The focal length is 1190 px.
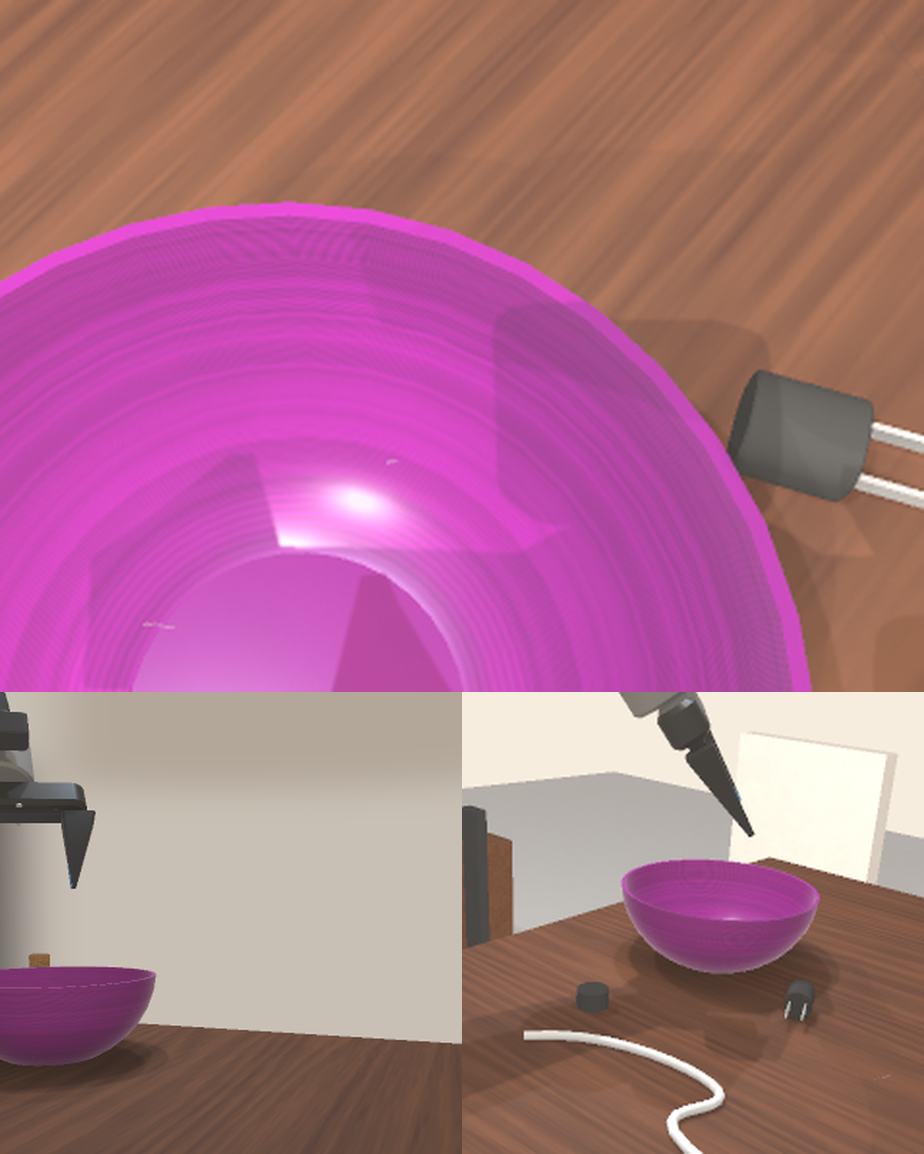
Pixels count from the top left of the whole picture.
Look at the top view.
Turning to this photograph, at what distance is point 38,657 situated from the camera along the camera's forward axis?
25.4 centimetres

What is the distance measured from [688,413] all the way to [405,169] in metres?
0.127

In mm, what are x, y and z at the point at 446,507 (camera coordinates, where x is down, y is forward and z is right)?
(36, 268, -4)

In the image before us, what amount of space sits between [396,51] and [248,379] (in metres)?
0.114

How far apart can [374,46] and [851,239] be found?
5.37 inches

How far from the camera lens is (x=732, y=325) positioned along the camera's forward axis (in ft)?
0.976

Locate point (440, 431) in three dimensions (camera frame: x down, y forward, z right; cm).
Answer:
(1.9, 26.3, -0.5)

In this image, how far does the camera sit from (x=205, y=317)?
0.251m

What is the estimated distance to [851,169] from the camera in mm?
314

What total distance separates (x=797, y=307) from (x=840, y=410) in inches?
1.69

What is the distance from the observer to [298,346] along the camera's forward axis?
0.259m

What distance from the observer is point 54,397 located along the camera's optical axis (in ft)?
0.812

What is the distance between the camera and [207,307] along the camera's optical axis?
249 mm

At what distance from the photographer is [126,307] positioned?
0.795ft
